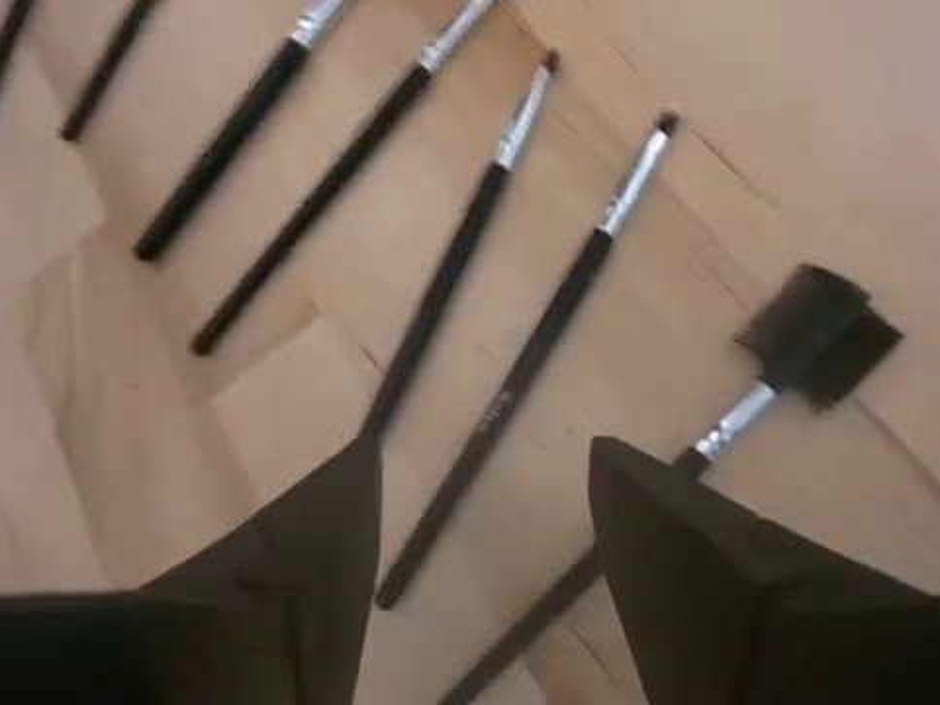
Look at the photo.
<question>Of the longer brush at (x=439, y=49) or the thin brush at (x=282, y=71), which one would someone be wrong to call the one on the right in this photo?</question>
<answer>the thin brush</answer>
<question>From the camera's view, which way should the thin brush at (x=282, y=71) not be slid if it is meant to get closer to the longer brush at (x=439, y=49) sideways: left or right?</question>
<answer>left</answer>
